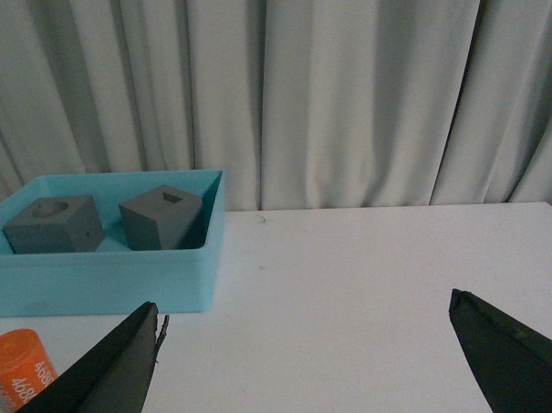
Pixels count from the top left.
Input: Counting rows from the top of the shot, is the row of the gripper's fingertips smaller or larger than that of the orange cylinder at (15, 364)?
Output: Smaller
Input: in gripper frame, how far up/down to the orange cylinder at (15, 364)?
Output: 19 cm down
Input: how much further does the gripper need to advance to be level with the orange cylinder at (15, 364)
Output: Approx. 13 cm
